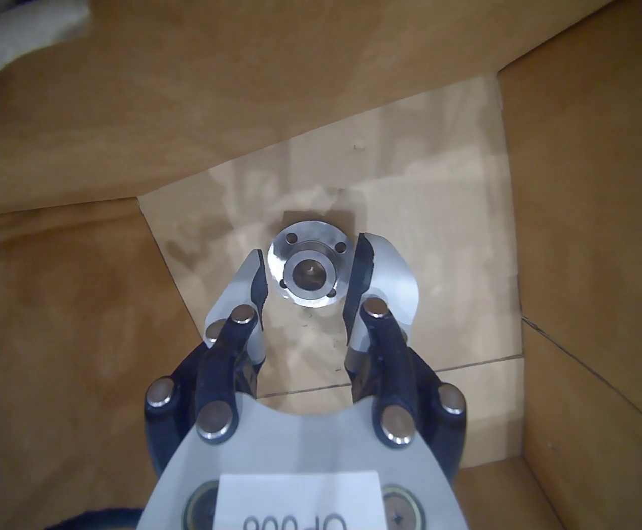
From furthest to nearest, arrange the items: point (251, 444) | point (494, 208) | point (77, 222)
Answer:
point (494, 208) → point (77, 222) → point (251, 444)

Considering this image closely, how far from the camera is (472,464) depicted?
20.4 centimetres

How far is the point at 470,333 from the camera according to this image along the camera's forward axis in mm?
163

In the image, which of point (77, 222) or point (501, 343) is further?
point (501, 343)

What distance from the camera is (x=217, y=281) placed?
16.4 centimetres

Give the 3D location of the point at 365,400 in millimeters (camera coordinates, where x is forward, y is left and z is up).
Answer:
(64, -12, -36)

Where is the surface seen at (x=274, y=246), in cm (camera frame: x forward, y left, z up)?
(14.2, 2.8, 1.1)

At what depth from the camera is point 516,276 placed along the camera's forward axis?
14.9cm

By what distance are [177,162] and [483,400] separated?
25.4 centimetres

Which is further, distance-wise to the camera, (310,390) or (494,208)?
(310,390)

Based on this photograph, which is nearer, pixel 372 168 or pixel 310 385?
pixel 372 168

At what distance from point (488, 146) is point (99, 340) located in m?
0.22

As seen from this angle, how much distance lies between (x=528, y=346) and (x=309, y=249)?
162 mm

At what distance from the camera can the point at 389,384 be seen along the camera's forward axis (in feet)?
0.22

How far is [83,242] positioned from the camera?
11.0cm

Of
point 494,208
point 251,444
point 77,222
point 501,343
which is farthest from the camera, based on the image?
point 501,343

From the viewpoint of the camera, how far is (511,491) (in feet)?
0.59

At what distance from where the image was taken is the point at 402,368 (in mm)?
70

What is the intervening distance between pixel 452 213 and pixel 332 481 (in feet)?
0.45

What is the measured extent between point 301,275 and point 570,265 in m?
0.13

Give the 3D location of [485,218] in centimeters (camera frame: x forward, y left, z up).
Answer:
(13.8, -9.5, 2.7)

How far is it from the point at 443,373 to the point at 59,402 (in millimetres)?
211

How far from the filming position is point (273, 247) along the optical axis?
142 millimetres
